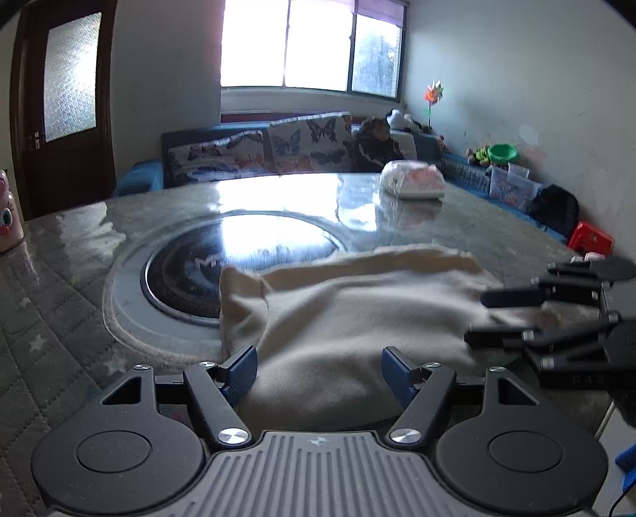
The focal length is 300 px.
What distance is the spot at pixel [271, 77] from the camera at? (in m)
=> 2.300 m
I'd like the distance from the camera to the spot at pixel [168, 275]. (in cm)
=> 29.1 cm
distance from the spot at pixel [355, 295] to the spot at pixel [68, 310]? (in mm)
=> 286 mm
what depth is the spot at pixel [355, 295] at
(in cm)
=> 23.4 cm
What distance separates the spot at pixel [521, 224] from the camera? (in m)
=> 0.524 m
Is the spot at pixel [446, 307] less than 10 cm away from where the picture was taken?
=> No
